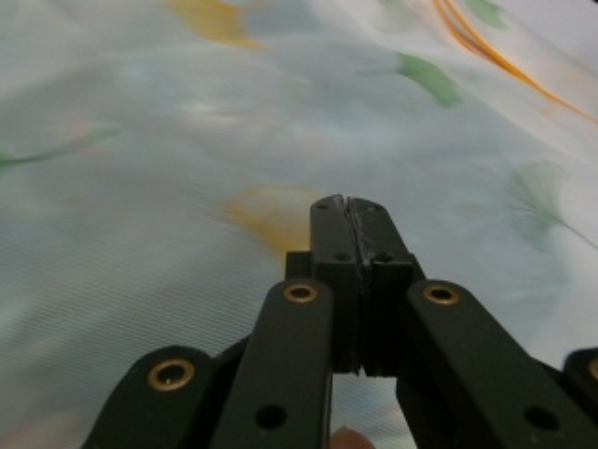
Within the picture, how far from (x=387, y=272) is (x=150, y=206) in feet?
0.374

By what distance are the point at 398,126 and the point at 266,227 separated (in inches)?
3.93

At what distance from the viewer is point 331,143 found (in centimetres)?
20.0

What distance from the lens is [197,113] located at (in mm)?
191

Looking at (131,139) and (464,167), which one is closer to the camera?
(131,139)

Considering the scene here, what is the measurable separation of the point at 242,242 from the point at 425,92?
0.151m

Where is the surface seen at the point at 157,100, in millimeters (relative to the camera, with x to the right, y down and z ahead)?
(-66, -58, 190)

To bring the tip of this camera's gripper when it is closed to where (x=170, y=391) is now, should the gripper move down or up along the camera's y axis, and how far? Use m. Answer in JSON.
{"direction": "down", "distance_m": 0.018}

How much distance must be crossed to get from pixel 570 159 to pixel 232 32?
0.695 feet

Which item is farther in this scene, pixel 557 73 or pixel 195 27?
pixel 557 73

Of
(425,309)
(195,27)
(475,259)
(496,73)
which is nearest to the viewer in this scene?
(425,309)

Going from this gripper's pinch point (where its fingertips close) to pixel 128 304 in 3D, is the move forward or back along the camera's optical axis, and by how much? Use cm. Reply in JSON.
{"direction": "forward", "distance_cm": 2.9}

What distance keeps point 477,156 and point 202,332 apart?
0.559 feet

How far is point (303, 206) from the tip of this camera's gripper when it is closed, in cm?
6.7

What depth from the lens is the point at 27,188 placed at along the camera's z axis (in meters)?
0.154

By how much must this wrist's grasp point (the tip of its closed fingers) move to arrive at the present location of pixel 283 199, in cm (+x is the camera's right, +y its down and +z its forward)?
(-1.8, -1.3, 6.5)

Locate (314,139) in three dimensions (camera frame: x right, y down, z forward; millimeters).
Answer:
(8, -42, 199)

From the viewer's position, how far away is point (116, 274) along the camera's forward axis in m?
0.145

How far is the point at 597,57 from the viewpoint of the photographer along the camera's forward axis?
0.318 m

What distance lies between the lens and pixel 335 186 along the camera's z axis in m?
0.186

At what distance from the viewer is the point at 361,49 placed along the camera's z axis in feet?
0.807

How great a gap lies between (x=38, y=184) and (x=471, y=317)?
16.0cm

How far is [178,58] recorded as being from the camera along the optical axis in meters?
0.207

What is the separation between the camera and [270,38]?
0.232m

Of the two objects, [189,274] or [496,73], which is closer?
[189,274]

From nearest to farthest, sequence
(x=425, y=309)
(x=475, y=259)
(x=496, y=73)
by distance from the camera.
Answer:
(x=425, y=309) → (x=475, y=259) → (x=496, y=73)

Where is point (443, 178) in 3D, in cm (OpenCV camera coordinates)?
(7.4, -2.3, 20.4)
